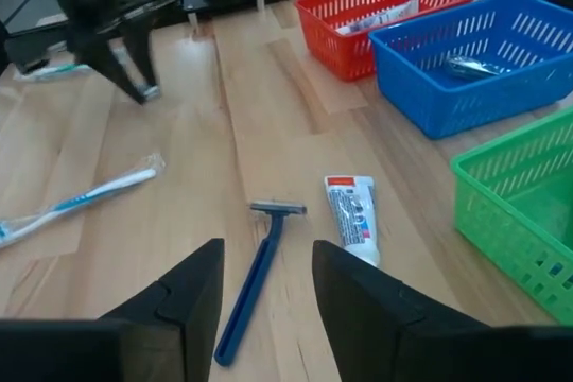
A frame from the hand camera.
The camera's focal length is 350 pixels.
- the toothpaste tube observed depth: 23.2 centimetres.
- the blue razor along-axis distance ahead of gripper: 10.4 centimetres.
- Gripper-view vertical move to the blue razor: Down.
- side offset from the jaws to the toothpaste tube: Right by 6.3 centimetres.
